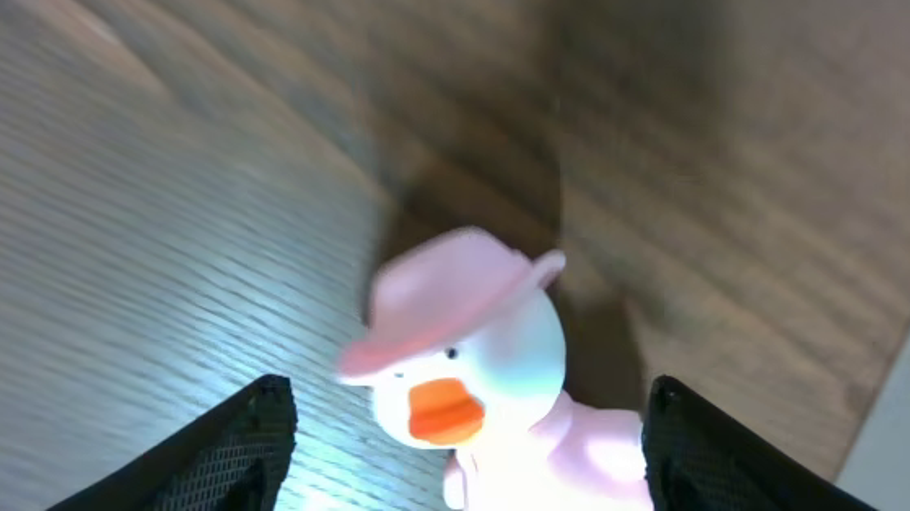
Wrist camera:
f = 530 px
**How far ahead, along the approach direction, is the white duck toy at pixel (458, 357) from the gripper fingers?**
Approx. 1.9 centimeters.

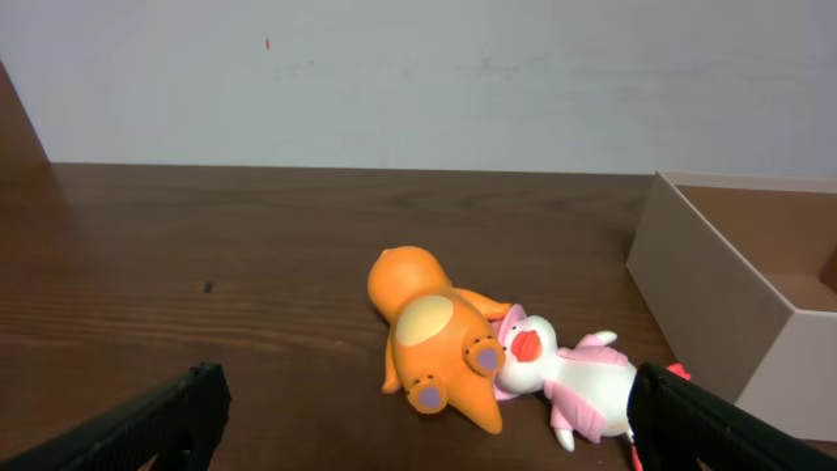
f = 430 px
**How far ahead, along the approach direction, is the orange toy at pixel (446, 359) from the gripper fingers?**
Approx. 11.8 centimeters.

